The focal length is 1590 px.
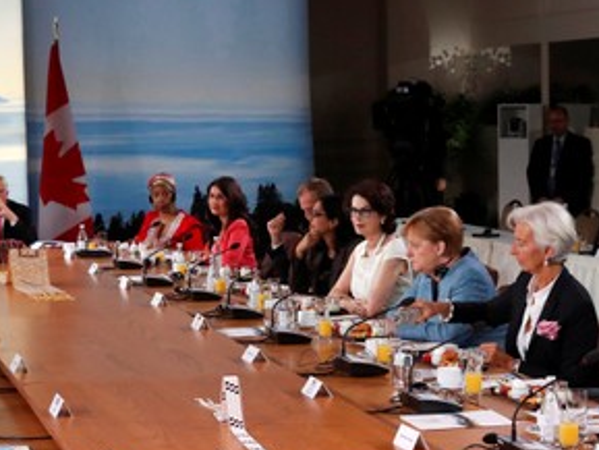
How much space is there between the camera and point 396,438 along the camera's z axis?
3866mm

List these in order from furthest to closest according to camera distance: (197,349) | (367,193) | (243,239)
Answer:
(243,239)
(367,193)
(197,349)

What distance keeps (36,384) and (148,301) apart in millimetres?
2339

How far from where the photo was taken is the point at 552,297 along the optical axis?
5483 mm

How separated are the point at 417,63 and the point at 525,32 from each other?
1.36 metres

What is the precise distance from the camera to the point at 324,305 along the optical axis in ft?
22.0

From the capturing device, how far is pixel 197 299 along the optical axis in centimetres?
714

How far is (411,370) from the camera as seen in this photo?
4.64 m

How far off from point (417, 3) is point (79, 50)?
11.7 ft

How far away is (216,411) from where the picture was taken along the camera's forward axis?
165 inches

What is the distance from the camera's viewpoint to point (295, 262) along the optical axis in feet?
28.3

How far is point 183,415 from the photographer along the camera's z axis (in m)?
4.15

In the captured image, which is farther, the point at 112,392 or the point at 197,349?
the point at 197,349

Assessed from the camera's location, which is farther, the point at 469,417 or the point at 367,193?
the point at 367,193

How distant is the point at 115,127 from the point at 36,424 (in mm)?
8019

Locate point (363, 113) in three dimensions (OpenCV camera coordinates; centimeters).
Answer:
(59, -102, 1468)

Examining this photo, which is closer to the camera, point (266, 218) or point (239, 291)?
point (239, 291)

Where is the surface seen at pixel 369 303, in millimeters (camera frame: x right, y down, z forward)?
(300, 336, 6792)

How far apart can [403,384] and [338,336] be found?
1.17m

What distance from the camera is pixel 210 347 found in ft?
18.0

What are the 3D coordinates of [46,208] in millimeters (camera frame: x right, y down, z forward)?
(-1845, -123, 11549)

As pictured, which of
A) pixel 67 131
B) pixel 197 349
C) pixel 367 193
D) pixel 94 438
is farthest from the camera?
pixel 67 131

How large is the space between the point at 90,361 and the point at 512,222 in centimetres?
157
